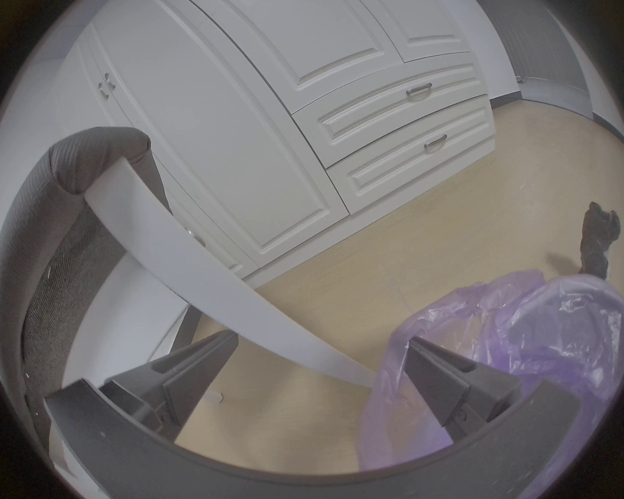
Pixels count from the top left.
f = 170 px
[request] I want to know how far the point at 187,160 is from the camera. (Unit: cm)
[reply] It's roughly 40.1 centimeters from the lens.
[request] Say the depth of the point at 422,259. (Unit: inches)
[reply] It's about 15.2 inches away.
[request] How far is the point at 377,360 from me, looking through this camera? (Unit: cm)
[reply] It's 28.6 centimeters away.
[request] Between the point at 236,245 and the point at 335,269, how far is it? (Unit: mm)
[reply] It comes to 368 millimeters.
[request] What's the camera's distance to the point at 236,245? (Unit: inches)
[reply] About 23.2 inches.
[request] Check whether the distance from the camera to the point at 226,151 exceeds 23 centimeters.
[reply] yes
